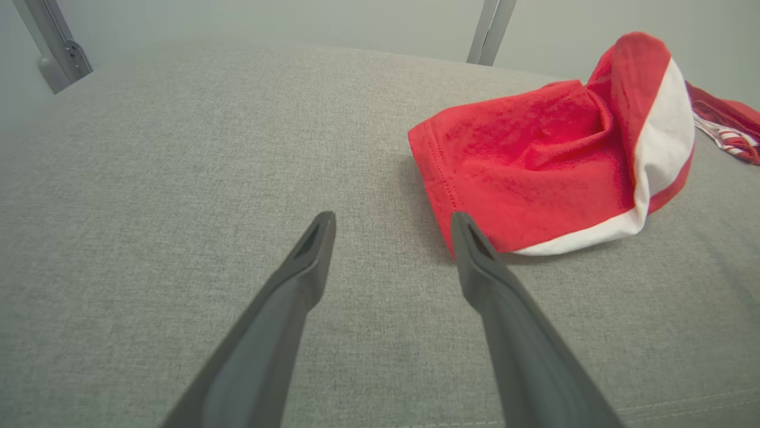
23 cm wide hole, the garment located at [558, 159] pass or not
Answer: yes
